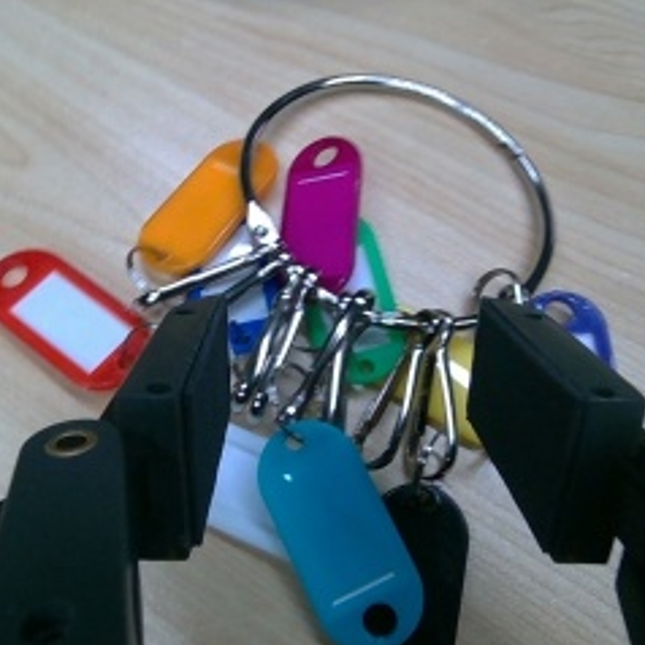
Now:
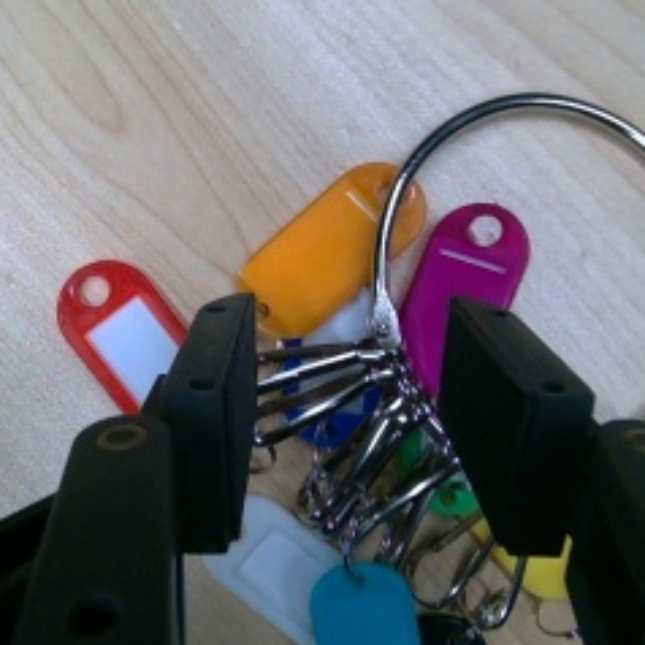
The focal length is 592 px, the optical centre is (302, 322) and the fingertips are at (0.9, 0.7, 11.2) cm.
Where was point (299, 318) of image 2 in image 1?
[193, 252]
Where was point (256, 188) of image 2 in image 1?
[140, 180]
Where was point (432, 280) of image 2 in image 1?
[299, 204]
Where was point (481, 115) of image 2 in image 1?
[300, 94]
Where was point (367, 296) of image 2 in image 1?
[245, 222]
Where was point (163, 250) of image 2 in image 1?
[70, 237]
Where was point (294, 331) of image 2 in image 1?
[189, 261]
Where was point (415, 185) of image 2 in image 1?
[262, 145]
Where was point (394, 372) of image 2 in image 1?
[279, 262]
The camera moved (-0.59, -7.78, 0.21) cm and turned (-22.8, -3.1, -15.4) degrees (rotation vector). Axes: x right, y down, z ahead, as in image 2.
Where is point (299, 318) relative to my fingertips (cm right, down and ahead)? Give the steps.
Match in image 1: (193, 252)
Lens distortion: small
Without the rotation = (193, 252) rotated by (22.8, 3.1, 15.4) degrees = (273, -37)
Parallax in y = -37 - 318 = -355 px
Pixels from centre = -37 - 322 = -359 px
Depth = (focal length * move down - pixels from centre * move ahead) / parallax = (592 * (-7.78) - (-359) * 0.21) / (-355) = (-4605.76 - (-75.39)) / (-355) = -4530.37 / (-355) = 12.8 cm
Right of the camera = (x - centre x) * depth / focal length = (299 - 302) * 12.8 / 592 = -0.1 cm
Down from the camera = (y - centre y) * depth / focal length = (318 - 322) * 12.8 / 592 = -0.1 cm
Offset = (right, down, depth) - fingertips = (-0.1, -0.1, 12.8) - (0.9, 0.7, 11.2) = (-1.0, -0.8, 1.6) cm
Would closing now pinch that exact spot? no
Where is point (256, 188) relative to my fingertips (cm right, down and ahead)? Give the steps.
Match in image 1: (140, 180)
Lens distortion: small
Without the rotation = (140, 180) rotated by (22.8, 3.1, 15.4) degrees = (231, -152)
Parallax in y = -152 - 188 = -340 px
Pixels from centre = -152 - 322 = -474 px
Depth = (focal length * move down - pixels from centre * move ahead) / parallax = (592 * (-7.78) - (-474) * 0.21) / (-340) = (-4605.76 - (-99.54)) / (-340) = -4506.22 / (-340) = 13.3 cm
Right of the camera = (x - centre x) * depth / focal length = (256 - 302) * 13.3 / 592 = -1.0 cm
Down from the camera = (y - centre y) * depth / focal length = (188 - 322) * 13.3 / 592 = -3.0 cm
Offset = (right, down, depth) - fingertips = (-1.0, -3.0, 13.3) - (0.9, 0.7, 11.2) = (-1.9, -3.7, 2.1) cm
Would closing now pinch that exact spot? no
